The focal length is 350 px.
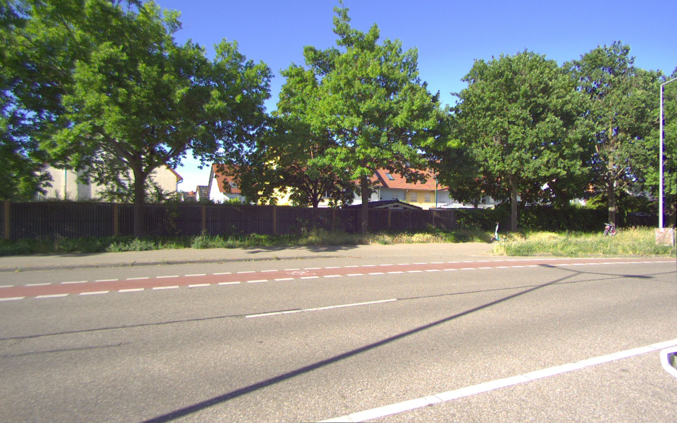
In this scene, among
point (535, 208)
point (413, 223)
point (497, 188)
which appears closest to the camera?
point (413, 223)

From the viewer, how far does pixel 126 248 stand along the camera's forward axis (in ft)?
47.5

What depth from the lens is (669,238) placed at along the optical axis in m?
18.2

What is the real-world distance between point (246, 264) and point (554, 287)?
8787 mm

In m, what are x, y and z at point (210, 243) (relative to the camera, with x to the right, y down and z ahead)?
(-6.32, 1.36, 16.78)

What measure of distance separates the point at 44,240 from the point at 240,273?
1151cm

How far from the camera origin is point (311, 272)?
9.78m

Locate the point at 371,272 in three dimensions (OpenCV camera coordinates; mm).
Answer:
(851, 1595, 9825)

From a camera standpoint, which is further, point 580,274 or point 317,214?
point 317,214

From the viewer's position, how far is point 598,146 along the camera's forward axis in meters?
33.3

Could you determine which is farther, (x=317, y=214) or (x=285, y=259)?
(x=317, y=214)

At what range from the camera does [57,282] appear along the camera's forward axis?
825 centimetres

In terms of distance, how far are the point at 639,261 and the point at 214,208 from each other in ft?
62.8

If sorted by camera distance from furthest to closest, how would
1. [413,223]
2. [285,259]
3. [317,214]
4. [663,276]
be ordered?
[413,223] > [317,214] > [285,259] > [663,276]

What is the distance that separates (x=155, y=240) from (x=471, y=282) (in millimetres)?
13917

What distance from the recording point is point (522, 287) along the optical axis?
304 inches

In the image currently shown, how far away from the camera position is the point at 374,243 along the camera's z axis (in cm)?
1883

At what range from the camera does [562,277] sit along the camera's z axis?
9057 mm

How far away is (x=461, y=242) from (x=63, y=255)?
60.7ft

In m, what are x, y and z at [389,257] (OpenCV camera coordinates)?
(1.93, 1.66, 13.70)

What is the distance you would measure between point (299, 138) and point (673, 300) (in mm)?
14979

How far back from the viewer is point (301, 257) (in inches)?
535

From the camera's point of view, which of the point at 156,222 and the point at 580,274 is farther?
the point at 156,222
